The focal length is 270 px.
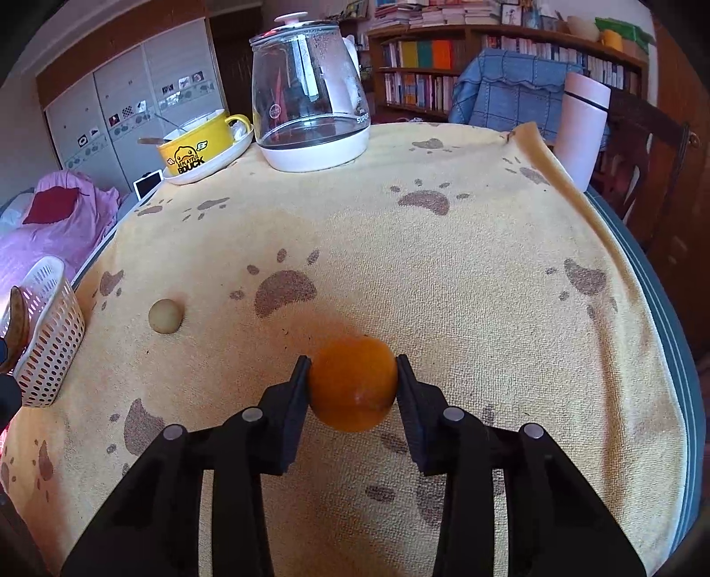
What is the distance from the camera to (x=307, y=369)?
0.357 ft

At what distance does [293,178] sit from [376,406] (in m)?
0.281

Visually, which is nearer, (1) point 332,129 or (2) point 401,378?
(2) point 401,378

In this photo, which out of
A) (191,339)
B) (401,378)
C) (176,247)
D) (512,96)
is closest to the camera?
(401,378)

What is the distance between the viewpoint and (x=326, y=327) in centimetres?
16.3

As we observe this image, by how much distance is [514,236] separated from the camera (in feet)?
0.637

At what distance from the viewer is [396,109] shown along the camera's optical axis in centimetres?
149.0

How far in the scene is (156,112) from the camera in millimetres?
2106

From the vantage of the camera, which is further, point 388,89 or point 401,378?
point 388,89

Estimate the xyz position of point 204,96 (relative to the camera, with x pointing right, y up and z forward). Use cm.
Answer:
(-180.1, 238.7, 232.0)

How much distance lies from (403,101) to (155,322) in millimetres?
1833

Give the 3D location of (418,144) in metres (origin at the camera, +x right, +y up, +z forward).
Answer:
(0.092, 0.207, 0.334)

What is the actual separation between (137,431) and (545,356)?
10.32 inches

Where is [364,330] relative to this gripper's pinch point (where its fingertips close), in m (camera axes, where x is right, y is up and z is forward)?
(0.006, 0.014, 0.029)

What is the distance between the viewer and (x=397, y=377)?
10.4 cm

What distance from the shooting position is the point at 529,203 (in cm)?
22.1

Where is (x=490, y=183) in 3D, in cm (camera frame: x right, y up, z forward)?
(14.3, 11.2, 24.1)

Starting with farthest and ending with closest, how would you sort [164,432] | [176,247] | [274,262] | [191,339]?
[176,247] > [274,262] > [191,339] > [164,432]

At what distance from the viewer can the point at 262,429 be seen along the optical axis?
0.073 meters

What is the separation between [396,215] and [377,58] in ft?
6.054

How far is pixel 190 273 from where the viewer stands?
0.210 m

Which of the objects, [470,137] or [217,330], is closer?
[217,330]

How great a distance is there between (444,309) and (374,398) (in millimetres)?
86

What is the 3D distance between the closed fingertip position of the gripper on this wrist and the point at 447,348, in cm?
5.4

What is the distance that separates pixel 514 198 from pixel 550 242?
0.063m

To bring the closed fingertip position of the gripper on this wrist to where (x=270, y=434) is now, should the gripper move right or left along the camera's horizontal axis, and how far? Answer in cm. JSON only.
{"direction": "left", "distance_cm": 2.5}

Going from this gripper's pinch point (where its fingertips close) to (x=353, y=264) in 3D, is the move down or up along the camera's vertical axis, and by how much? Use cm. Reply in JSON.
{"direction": "up", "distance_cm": 5.6}
